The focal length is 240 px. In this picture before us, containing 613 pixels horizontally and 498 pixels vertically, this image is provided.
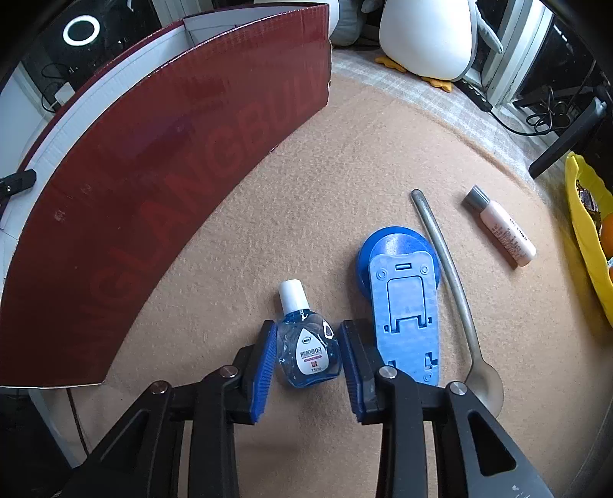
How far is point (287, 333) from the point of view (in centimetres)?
11.4

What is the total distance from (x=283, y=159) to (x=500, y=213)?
0.17 m

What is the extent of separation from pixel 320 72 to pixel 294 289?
163mm

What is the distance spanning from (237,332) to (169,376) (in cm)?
5.8

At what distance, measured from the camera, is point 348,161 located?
15.9cm

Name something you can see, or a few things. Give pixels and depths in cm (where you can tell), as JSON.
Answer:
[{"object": "metal spoon", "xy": [452, 284], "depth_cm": 12.7}, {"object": "small blue eye-drop bottle", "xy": [307, 345], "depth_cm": 10.8}, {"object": "yellow fruit tray", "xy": [586, 238]}, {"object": "blue plastic stand", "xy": [406, 307], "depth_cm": 11.1}, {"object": "grey cap", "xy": [476, 198], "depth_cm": 13.4}]

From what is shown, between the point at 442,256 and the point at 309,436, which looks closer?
the point at 309,436

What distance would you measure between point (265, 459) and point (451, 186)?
0.750ft

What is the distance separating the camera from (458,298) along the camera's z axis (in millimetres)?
123

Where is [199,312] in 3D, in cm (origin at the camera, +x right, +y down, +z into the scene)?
(-6.6, 2.8, 13.2)

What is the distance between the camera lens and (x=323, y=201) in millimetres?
149

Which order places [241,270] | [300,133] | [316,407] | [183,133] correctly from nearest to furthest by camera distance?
1. [183,133]
2. [316,407]
3. [241,270]
4. [300,133]

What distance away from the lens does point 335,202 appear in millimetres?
149

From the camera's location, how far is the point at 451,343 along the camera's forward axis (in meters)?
0.12

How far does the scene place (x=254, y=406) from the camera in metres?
0.07

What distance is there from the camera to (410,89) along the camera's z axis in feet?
0.64

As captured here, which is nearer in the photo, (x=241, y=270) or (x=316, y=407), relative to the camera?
(x=316, y=407)

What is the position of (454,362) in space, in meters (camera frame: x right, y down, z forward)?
(0.091, 0.060, 0.116)
